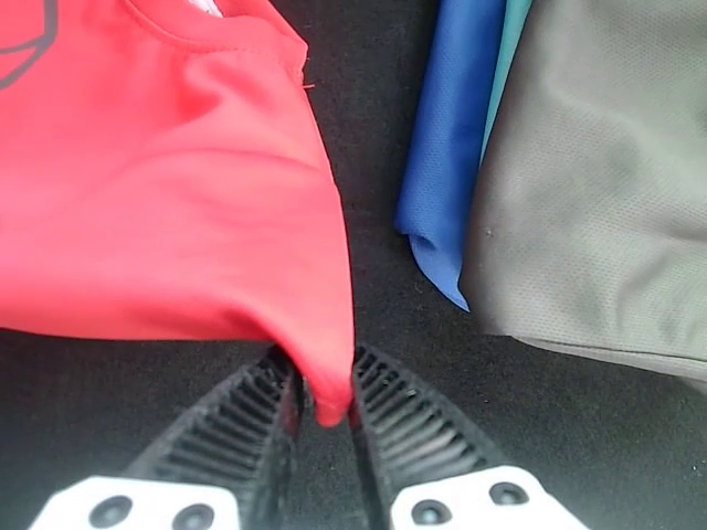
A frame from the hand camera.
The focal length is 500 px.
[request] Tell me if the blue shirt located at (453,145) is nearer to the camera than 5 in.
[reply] no
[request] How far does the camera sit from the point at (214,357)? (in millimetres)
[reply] 206 mm
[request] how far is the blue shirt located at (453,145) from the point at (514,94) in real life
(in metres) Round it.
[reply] 0.04 m
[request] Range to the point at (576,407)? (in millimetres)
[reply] 229 mm
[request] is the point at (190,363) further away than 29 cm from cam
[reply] no
